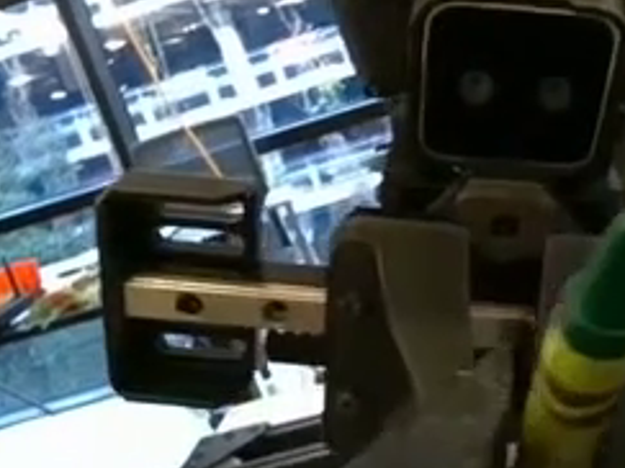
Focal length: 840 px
Prompt: Could you estimate how far the point at (255,39) is from the camera? Reply in plain English.
Response: About 3.26 metres.

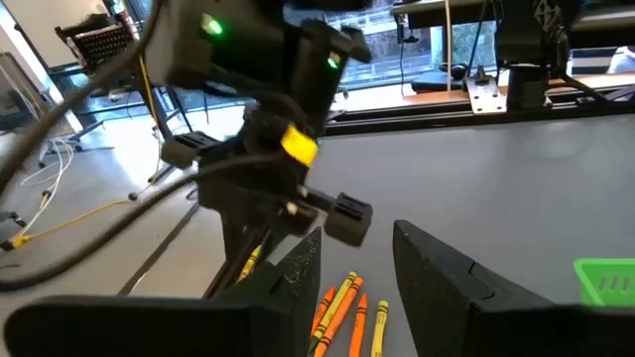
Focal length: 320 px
Prompt: Could you estimate how far the point at (353,138) is from the camera? Reply in plain English.
Response: About 0.59 metres.

